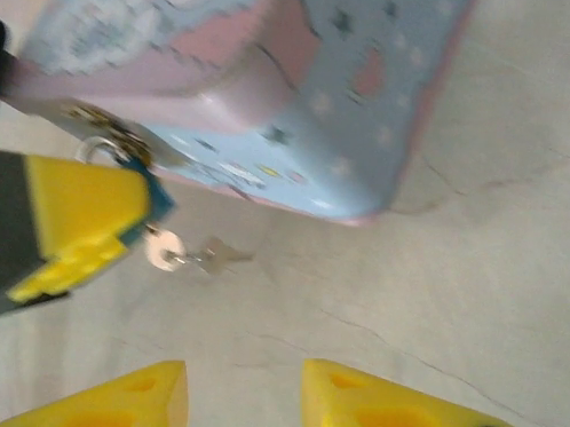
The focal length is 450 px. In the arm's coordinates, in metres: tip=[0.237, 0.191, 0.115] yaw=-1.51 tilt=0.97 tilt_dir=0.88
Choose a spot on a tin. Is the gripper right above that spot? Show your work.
Tin: pixel (332, 74)
Going straight down, the gripper lands at: (451, 335)
Offset right in the image ~ 0.010 m (measured parallel to the ground, though from here the point appears left of the landing spot)
Offset up in the image ~ 0.071 m
Image right, in the arm's axes = (cos(yaw), sin(yaw)) = (cos(-1.51), sin(-1.51)) = (0.061, -0.998)
Image up, in the arm's axes = (-sin(yaw), cos(yaw)) = (0.998, 0.061)
Move = offset right * image right + offset up * image up = 0.010 * (0.061, -0.998) + 0.071 * (0.998, 0.061) = (0.071, -0.006) m
New position = tip + move = (0.237, 0.191) + (0.071, -0.006) = (0.308, 0.185) m
Length of the move = sqrt(0.071**2 + (-0.006)**2) = 0.071 m
Lined up (within 0.02 m)? 0.071 >= 0.02, so no
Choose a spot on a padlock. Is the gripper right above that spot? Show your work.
Padlock: pixel (156, 194)
Going straight down, the gripper lands at: (451, 335)
Offset right in the image ~ -0.065 m
Offset up in the image ~ 0.052 m
Image right, in the arm's axes = (cos(yaw), sin(yaw)) = (cos(-1.51), sin(-1.51)) = (0.061, -0.998)
Image up, in the arm's axes = (-sin(yaw), cos(yaw)) = (0.998, 0.061)
Move = offset right * image right + offset up * image up = -0.065 * (0.061, -0.998) + 0.052 * (0.998, 0.061) = (0.048, 0.068) m
New position = tip + move = (0.237, 0.191) + (0.048, 0.068) = (0.285, 0.259) m
Length of the move = sqrt(0.048**2 + 0.068**2) = 0.083 m
Lined up (within 0.02 m)? 0.083 >= 0.02, so no
